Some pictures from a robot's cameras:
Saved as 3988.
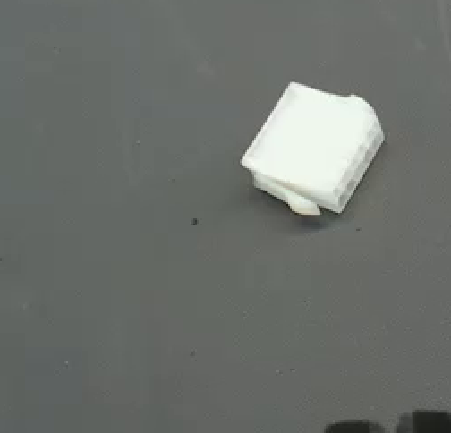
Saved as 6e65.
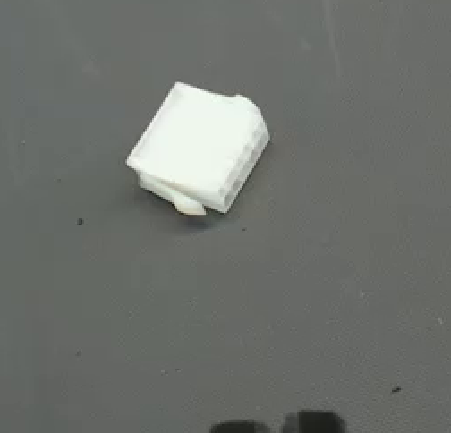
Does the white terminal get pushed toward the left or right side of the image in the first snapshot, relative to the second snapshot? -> right
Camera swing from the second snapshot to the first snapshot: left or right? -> left
